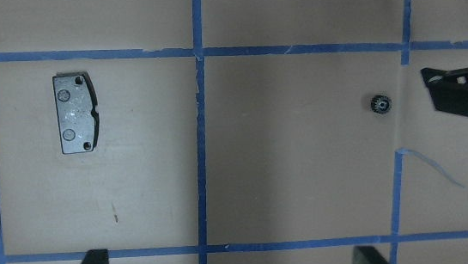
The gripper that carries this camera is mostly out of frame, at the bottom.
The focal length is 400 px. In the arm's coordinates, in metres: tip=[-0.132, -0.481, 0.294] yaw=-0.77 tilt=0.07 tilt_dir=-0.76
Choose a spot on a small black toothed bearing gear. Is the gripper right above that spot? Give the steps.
Small black toothed bearing gear: pixel (380, 104)
Spot straight below the gripper: (191, 132)
Gap right in the picture ≈ 0.222 m
Gap up in the picture ≈ 0.028 m
Picture right, in the arm's axes = (cos(yaw), sin(yaw)) = (cos(-0.77), sin(-0.77)) = (0.718, -0.696)
Picture up, in the arm's axes = (-sin(yaw), cos(yaw)) = (0.696, 0.718)
Move = gap right × picture right + gap up × picture up = 0.222 × (0.718, -0.696) + 0.028 × (0.696, 0.718) = (0.179, -0.134) m
Target = tip + move = (-0.132, -0.481) + (0.179, -0.134) = (0.047, -0.615) m
Length of the move = √(0.179² + (-0.134)²) = 0.224 m
Lined up (within 0.02 m)? 0.224 ≥ 0.02, so no
